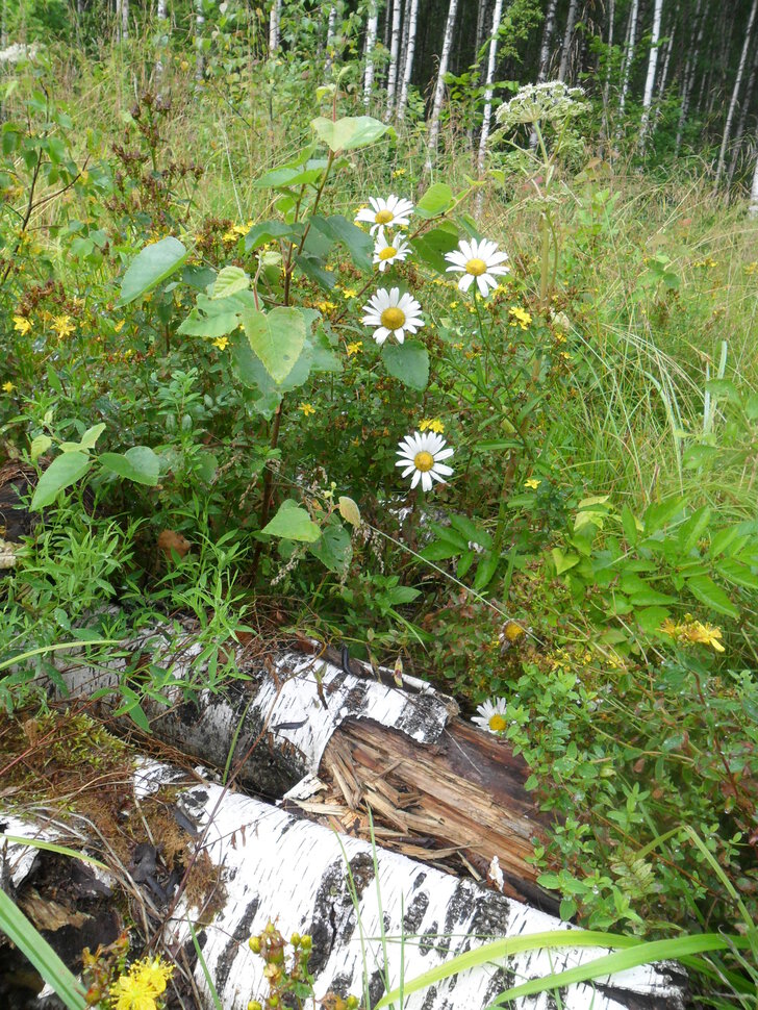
How far away does the fallen birch log at [349, 750] sit from the point where this was shot?
A) 65 inches B) 30 inches C) 14 inches D) 7 inches
B)
Distance of the white daisy flower at [477, 264] from the lens?
A) 35 inches B) 10 inches C) 19 inches
A)
In the actual world, the white daisy flower at [477, 264] is how far from the fallen birch log at [349, 750]?
A) 37 inches B) 19 inches C) 9 inches
B)
camera to the spot at [308, 768] distance pls
A) 10 inches B) 31 inches C) 21 inches D) 15 inches
B)
